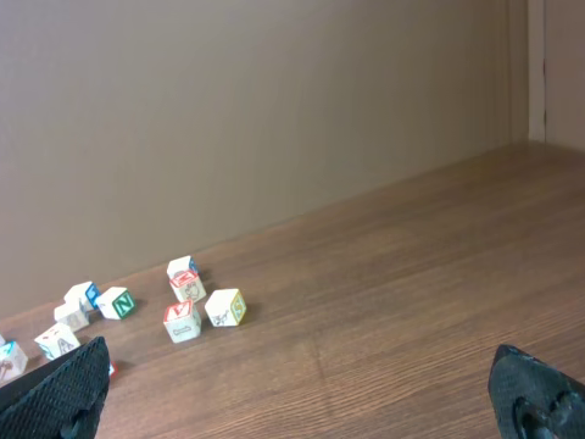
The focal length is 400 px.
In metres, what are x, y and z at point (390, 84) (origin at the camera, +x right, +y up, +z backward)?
(0.151, 0.207, -0.603)

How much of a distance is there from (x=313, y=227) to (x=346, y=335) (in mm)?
245

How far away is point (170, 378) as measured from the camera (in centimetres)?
38.9

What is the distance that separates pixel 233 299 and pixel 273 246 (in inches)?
6.32

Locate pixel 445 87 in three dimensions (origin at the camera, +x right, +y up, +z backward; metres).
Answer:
(0.243, 0.210, -0.621)

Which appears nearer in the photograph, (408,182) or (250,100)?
(250,100)

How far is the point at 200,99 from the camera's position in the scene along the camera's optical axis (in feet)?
1.825

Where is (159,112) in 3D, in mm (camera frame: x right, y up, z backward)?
(-186, 149, -552)

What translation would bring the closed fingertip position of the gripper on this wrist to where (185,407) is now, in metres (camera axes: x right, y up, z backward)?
(-0.096, -0.132, -0.254)

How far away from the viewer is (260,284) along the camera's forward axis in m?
0.498

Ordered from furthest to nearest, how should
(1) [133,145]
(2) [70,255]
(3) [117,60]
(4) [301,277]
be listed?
(2) [70,255], (1) [133,145], (3) [117,60], (4) [301,277]

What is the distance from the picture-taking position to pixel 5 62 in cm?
49.4

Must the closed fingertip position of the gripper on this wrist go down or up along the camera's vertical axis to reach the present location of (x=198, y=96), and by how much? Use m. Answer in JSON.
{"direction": "up", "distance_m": 0.206}

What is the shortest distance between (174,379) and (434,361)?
243mm

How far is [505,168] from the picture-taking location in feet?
1.979

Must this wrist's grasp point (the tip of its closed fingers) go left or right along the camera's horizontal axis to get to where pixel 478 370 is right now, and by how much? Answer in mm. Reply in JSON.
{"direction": "right", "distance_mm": 142}

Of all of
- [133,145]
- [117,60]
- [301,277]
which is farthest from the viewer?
[133,145]

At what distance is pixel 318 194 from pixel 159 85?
0.286m

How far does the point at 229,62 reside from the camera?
1.792 feet

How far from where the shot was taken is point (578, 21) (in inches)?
21.53

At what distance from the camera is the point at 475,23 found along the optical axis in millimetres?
594

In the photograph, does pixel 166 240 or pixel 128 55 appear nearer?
pixel 128 55

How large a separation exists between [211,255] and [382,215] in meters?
0.265

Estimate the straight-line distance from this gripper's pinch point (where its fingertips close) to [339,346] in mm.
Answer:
285

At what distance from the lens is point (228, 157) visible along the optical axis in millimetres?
596

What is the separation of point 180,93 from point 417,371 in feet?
1.494

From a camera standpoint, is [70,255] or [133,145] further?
[70,255]
